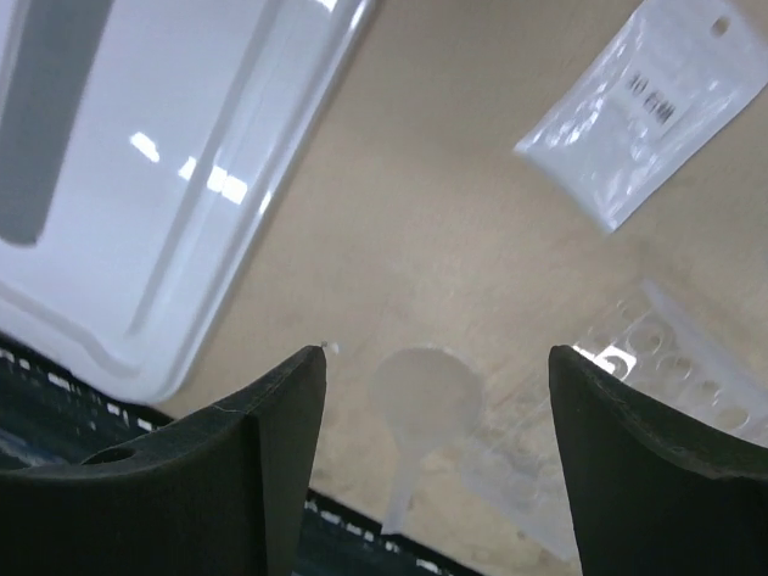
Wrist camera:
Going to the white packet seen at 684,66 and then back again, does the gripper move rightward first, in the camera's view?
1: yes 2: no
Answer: 1
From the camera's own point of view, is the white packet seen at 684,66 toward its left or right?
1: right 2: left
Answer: 1
